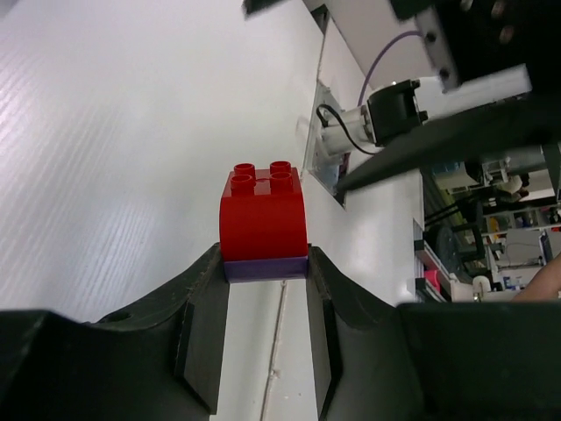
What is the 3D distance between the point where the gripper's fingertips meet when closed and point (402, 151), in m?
0.075

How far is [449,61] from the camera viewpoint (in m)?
0.175

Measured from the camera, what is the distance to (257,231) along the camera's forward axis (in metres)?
0.126

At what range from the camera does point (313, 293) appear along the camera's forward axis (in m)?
0.110

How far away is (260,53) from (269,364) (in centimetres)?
41.3

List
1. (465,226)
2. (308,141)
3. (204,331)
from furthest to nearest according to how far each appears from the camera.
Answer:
(465,226), (308,141), (204,331)

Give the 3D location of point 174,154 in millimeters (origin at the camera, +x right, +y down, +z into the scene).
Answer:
(-106, -54, 333)

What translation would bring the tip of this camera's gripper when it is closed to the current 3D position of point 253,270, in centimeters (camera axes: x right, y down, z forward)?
(-0.5, 0.4, -1.8)

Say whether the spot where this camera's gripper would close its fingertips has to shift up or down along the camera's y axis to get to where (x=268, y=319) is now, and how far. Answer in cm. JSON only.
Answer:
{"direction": "down", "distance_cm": 10.7}

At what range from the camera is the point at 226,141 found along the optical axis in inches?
15.60

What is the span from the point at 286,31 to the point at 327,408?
594 millimetres

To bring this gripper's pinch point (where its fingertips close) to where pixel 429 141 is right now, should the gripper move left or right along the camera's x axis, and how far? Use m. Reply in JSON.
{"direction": "right", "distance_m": 0.069}

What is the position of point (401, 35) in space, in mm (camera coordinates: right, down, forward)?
(248, -370, 720)

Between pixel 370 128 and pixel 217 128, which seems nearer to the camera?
pixel 217 128

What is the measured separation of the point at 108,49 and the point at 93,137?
85 millimetres

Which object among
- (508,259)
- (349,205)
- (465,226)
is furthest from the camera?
(508,259)

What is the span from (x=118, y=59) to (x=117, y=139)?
7.7 cm

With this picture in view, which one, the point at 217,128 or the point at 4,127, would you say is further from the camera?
the point at 217,128

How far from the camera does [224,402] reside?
325mm

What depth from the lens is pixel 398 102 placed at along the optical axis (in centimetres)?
48.2

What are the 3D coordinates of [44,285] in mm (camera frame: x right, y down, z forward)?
(-159, 49, 226)

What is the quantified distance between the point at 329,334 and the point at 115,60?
318mm

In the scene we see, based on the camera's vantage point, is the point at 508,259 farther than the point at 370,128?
Yes

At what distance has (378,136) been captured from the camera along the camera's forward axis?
0.508 meters

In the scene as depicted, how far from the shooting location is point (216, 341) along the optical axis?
0.114m

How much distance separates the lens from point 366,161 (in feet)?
0.531

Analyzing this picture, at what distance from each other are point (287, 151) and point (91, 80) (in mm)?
274
